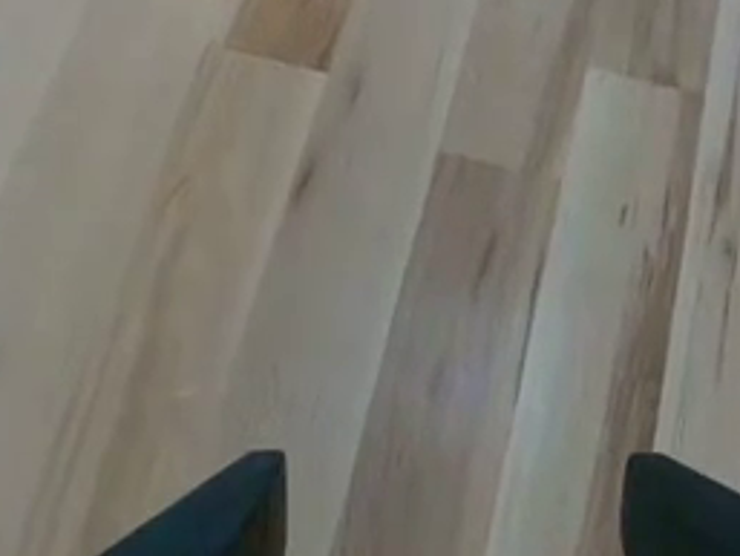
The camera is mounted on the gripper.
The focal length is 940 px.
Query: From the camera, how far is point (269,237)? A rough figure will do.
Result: Approximately 31 centimetres.
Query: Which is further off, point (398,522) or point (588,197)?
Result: Point (588,197) is further.
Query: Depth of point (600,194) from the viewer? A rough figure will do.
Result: Somewhere near 32 centimetres.
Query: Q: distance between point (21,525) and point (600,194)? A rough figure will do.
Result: Around 21 centimetres, point to point.
